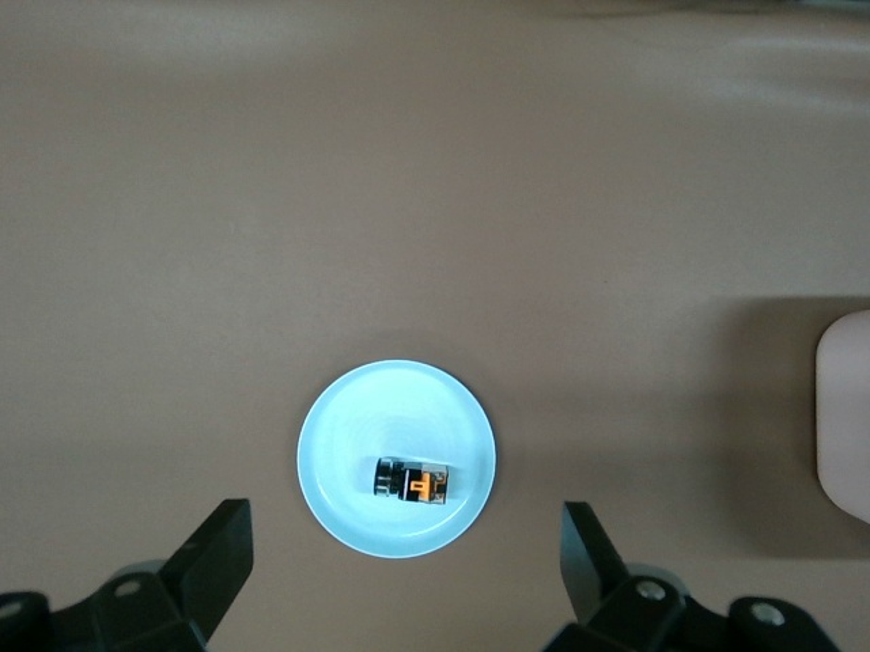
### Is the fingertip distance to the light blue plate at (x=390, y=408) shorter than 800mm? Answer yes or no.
Yes

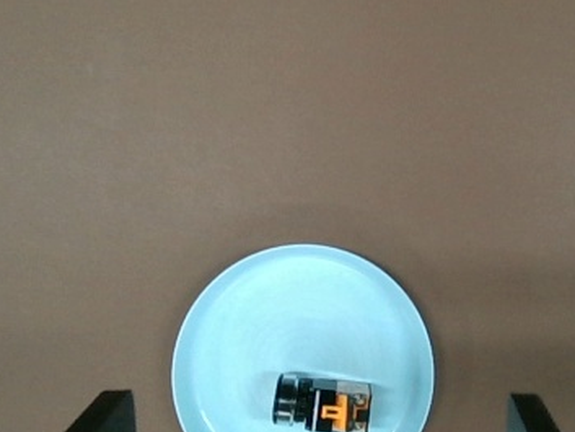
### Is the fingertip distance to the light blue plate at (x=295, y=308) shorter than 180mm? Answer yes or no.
No

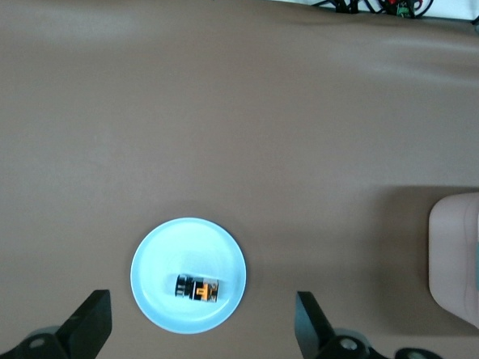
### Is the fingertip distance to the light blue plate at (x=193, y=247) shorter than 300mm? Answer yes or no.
No

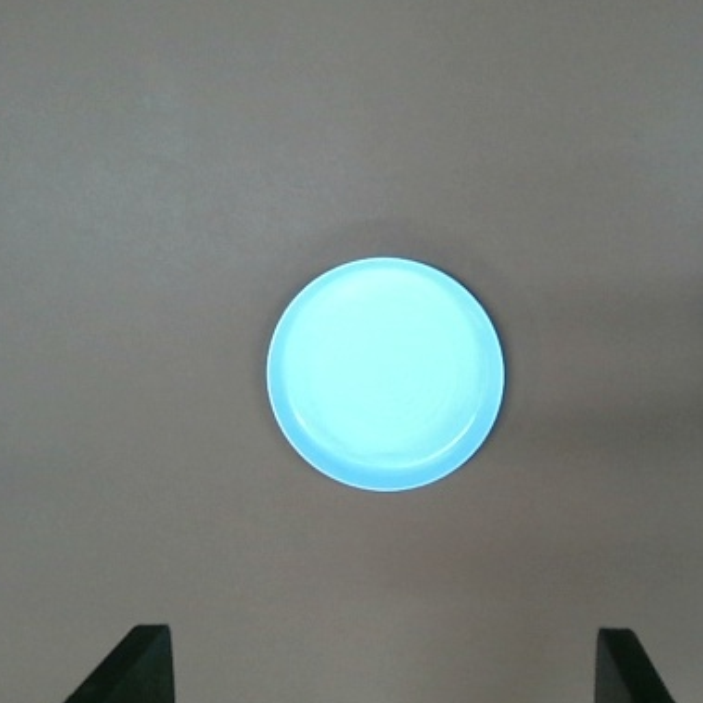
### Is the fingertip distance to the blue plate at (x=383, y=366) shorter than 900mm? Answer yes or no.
Yes

